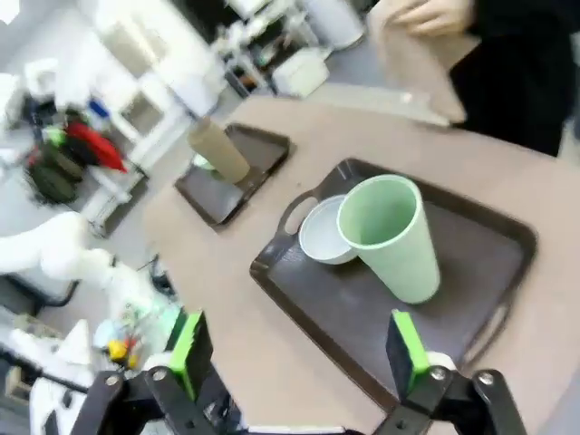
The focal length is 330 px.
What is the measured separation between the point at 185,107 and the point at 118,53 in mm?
1191

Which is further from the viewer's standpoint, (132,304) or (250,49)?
(250,49)

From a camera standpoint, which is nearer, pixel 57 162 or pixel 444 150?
pixel 444 150

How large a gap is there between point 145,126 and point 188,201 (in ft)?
12.005

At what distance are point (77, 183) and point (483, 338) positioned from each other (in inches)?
168.66

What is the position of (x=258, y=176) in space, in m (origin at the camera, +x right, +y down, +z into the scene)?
(-0.084, -0.116, 0.775)

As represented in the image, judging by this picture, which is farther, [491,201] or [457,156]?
[457,156]

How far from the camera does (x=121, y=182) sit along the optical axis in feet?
12.964

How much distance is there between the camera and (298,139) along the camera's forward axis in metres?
0.785

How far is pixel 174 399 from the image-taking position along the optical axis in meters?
0.080

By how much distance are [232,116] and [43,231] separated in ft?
2.444

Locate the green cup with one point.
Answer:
(390, 236)

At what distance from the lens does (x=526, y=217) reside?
374 mm

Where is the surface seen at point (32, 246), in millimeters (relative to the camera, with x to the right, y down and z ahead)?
(-747, 63, 727)

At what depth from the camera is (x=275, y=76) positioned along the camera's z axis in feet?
9.099

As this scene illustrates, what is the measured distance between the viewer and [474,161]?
0.471 m

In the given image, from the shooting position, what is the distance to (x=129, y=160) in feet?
12.946

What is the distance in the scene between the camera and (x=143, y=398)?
3.36 inches
